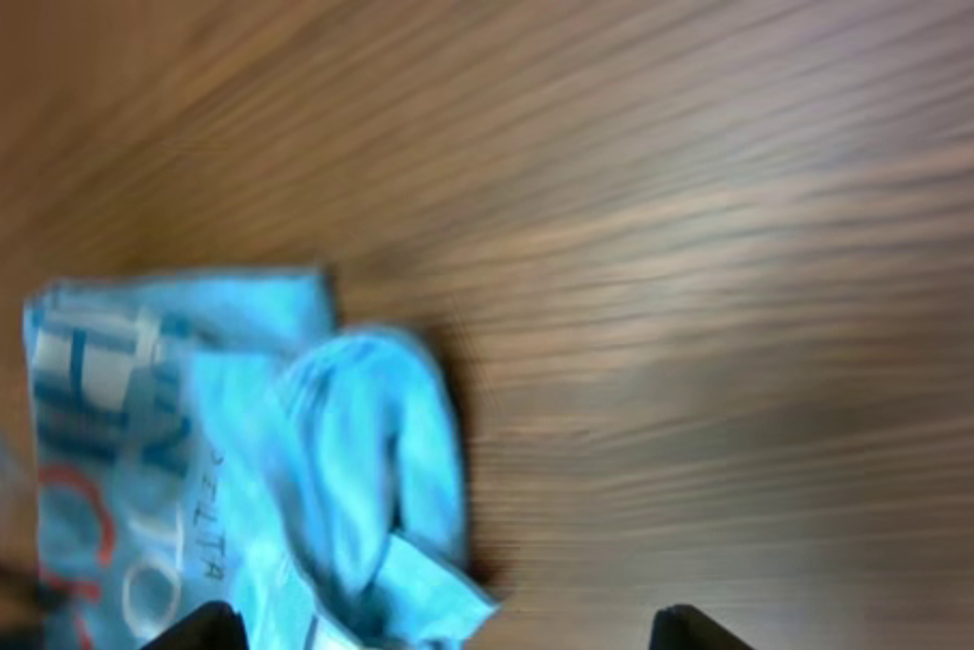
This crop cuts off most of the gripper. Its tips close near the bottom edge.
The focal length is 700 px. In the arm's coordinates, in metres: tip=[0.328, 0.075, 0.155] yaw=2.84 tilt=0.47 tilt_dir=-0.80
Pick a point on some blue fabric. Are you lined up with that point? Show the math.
Blue fabric: pixel (248, 455)
Where the gripper would land: (640, 395)
Offset right in the picture: about -0.148 m
Offset up in the picture: about -0.035 m
Picture right, in the arm's axes = (cos(yaw), sin(yaw)) = (cos(2.84), sin(2.84)) = (-0.955, 0.297)
Picture up, in the arm's axes = (-sin(yaw), cos(yaw)) = (-0.297, -0.955)
Move = offset right * picture right + offset up * picture up = -0.148 * (-0.955, 0.297) + (-0.035) * (-0.297, -0.955) = (0.152, -0.011) m
New position = tip + move = (0.328, 0.075) + (0.152, -0.011) = (0.480, 0.064) m
Length of the move = sqrt(0.152^2 + (-0.011)^2) = 0.152 m
Lined up (within 0.02 m)? 0.152 >= 0.02, so no
